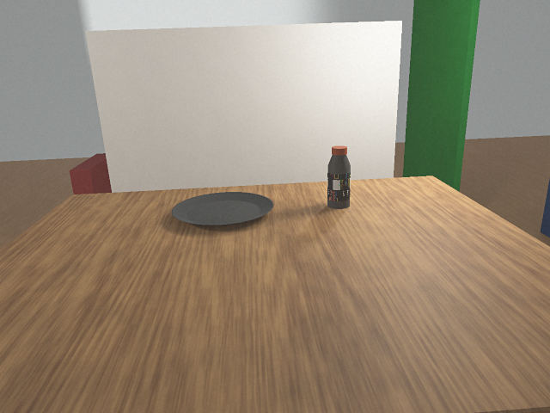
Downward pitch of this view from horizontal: 19 deg
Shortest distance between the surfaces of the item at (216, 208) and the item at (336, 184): 11.1 cm
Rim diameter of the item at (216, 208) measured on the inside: 19.4 cm
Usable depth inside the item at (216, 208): 1.1 cm
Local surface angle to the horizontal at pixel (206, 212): 0 deg
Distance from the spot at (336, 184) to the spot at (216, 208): 24.4 cm
